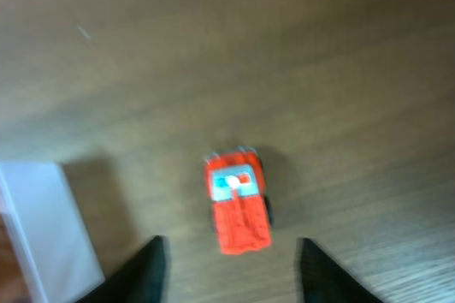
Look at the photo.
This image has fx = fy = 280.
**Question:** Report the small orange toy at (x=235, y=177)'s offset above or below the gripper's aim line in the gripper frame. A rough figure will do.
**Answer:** 0.05m down

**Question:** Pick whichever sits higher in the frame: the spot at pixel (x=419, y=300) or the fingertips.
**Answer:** the fingertips

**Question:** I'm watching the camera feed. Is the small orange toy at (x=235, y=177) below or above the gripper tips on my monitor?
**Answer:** above

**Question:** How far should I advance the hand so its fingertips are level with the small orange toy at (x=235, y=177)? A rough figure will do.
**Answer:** 0.14m

